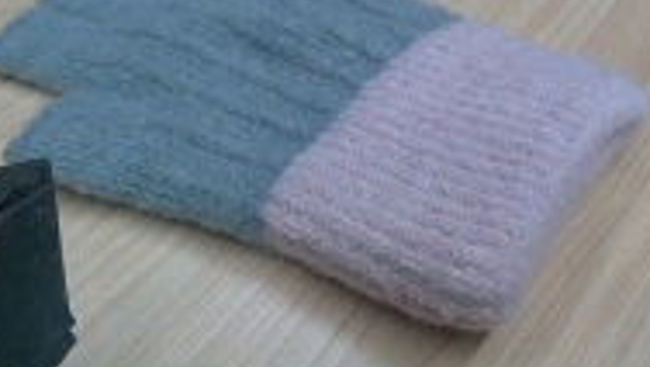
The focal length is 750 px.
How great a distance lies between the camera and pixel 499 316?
0.13 metres

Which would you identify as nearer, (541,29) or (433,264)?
(433,264)

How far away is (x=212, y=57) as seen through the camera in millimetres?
189

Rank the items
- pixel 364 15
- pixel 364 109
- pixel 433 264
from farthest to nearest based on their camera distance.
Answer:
pixel 364 15
pixel 364 109
pixel 433 264

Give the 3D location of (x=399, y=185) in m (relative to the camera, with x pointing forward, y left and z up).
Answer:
(0.149, -0.015, 0.000)

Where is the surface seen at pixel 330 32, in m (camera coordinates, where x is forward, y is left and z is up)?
(0.193, -0.002, 0.039)

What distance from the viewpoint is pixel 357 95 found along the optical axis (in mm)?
173

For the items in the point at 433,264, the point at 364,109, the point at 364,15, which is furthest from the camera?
the point at 364,15

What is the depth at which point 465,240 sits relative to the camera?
0.448ft

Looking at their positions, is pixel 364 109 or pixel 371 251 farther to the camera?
pixel 364 109

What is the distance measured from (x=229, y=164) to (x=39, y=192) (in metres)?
0.08

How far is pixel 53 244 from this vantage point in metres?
0.09

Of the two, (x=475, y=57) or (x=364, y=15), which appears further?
(x=364, y=15)

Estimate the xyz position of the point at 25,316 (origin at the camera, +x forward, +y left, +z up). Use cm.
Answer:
(8.5, 3.3, -1.5)

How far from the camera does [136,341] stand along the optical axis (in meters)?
0.14

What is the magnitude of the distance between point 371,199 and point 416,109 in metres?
0.03

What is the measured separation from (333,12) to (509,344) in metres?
0.10

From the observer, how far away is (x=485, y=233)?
0.448 ft

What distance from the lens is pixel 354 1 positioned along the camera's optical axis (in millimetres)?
204

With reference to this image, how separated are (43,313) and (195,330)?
0.190 ft

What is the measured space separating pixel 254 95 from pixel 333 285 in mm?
53

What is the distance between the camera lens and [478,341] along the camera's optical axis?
142 millimetres
